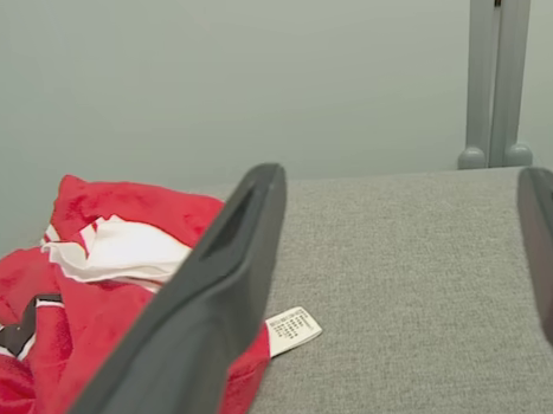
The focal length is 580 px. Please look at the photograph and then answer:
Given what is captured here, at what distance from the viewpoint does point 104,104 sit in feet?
2.588

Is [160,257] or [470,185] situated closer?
[160,257]

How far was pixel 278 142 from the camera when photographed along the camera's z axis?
2.619 ft

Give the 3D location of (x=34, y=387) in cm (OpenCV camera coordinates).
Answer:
(-9.8, 7.4, 26.4)

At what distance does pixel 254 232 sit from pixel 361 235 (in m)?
0.317

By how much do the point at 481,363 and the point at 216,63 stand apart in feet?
1.838

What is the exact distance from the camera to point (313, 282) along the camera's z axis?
0.363 meters

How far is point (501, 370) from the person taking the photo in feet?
0.924

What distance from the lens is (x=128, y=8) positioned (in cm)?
72.3

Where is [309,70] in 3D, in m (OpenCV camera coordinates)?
(0.045, -0.178, 0.742)

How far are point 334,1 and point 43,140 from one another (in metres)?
0.430

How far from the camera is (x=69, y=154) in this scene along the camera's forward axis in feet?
2.724

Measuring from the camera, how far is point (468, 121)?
760 millimetres

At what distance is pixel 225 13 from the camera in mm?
715

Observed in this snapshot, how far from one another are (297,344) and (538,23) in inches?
22.77

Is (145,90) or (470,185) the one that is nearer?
(470,185)

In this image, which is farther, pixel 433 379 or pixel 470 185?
pixel 470 185
